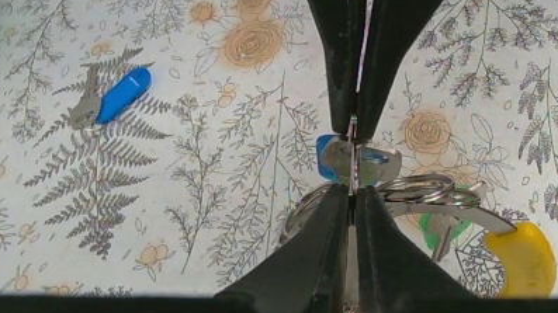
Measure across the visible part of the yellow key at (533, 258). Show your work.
Physical size ≈ 1.6 cm
Edges: (504, 266), (553, 254)
Apparent size = √((553 − 504)² + (266 − 254)²) = 50 px
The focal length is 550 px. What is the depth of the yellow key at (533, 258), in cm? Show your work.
Distance from the camera = focal length × physical size ÷ apparent size = 550 × 1.6 ÷ 50 = 17.6 cm
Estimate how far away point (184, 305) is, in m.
0.034
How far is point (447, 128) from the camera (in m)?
0.309
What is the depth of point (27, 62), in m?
0.410
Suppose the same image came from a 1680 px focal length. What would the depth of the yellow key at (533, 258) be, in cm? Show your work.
Distance from the camera = focal length × physical size ÷ apparent size = 1680 × 1.6 ÷ 50 = 53.8 cm
